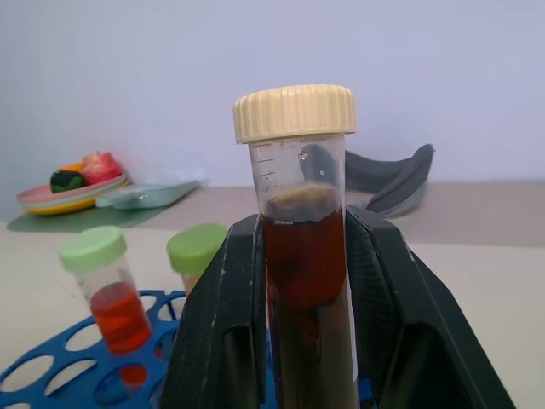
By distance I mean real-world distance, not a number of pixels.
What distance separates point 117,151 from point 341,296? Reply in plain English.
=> roughly 74.3 cm
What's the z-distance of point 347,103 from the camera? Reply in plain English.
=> The camera is 8.5 cm from point 347,103.
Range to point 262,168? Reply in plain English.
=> Around 8.7 cm.
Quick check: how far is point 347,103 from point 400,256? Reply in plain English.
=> Around 4.0 cm, point to point.
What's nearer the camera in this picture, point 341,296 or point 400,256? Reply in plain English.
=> The closer one is point 400,256.
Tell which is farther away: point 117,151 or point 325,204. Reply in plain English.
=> The more distant is point 117,151.
